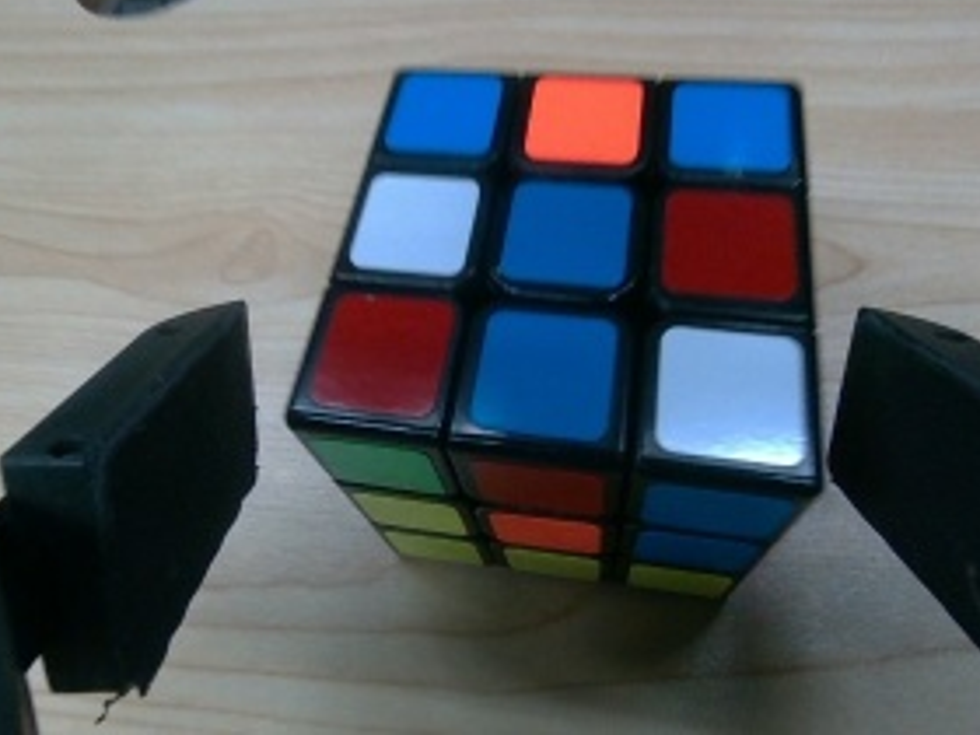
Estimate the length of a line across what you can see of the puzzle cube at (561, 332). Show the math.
Physical size ≈ 5.0 cm
Edges: (316, 323), (813, 342)
Size in pixels = √((813 - 316)² + (342 - 323)²) = 497 px
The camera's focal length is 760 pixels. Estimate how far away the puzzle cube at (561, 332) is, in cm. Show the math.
Depth = focal length × physical size / size in pixels = 760 × 5.0 / 497 = 7.6 cm
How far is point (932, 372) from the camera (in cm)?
7.7
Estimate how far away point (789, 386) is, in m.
0.076
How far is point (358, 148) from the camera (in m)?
0.179
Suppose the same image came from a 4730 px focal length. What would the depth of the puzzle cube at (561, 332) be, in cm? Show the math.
Depth = focal length × physical size / size in pixels = 4730 × 5.0 / 497 = 47.6 cm
